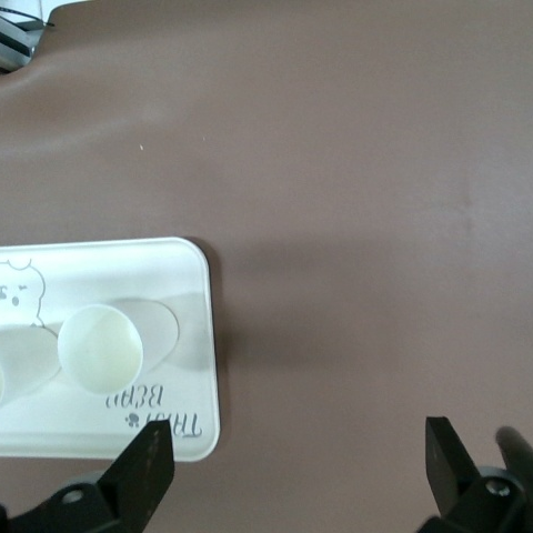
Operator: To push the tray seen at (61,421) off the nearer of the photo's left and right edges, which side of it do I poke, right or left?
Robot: Right.
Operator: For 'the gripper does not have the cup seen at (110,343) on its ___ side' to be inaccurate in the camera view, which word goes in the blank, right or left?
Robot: Left.
